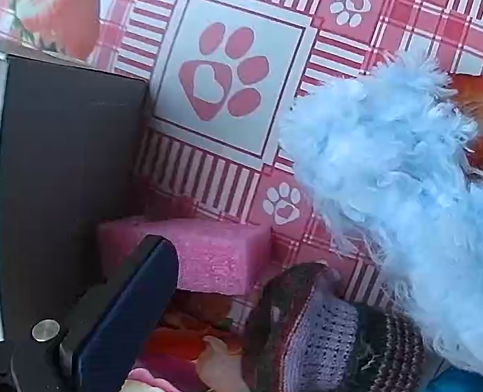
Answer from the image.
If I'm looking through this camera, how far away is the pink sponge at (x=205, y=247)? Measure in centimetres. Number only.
18.7
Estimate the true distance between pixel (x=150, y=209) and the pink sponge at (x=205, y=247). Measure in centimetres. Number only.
7.1
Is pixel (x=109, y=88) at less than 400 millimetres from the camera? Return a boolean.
true
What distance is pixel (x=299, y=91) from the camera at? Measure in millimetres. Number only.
213
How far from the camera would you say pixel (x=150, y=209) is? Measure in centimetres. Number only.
24.6
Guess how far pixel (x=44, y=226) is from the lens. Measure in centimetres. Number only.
16.3
